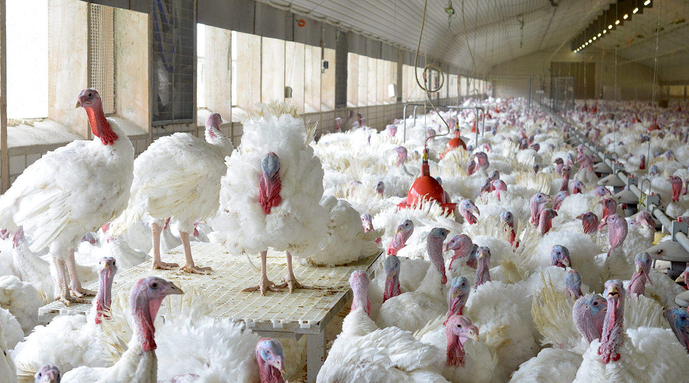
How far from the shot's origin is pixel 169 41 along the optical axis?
8.12 meters

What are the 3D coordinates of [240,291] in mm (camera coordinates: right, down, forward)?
(-605, 585, 3496)

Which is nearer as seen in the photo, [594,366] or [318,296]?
[594,366]

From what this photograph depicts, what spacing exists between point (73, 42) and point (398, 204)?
388 cm

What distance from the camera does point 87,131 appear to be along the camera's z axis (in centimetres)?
667

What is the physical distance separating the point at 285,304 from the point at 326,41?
1286 centimetres

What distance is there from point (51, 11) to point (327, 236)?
181 inches

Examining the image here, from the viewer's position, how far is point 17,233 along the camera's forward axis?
175 inches

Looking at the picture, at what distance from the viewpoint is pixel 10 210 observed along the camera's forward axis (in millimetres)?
3420

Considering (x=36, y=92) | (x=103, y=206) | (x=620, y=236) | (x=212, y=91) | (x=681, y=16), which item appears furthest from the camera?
(x=681, y=16)

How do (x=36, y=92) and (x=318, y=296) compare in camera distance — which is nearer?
(x=318, y=296)

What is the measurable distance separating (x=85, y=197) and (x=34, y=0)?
3973 millimetres

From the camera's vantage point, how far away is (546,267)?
431 centimetres

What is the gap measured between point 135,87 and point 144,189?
4.41m

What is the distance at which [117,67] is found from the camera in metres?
7.54

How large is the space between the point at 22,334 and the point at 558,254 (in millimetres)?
3556

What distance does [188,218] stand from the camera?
3.87 m

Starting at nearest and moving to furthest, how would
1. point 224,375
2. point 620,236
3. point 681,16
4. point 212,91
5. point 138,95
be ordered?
1. point 224,375
2. point 620,236
3. point 138,95
4. point 212,91
5. point 681,16

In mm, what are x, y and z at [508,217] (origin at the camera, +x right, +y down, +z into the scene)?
(1551, 246, 5676)

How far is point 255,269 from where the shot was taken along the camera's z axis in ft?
12.7

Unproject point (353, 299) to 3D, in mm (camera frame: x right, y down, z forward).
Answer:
(52, 638, 3553)

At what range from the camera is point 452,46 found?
95.0 feet

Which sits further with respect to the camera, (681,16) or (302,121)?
(681,16)
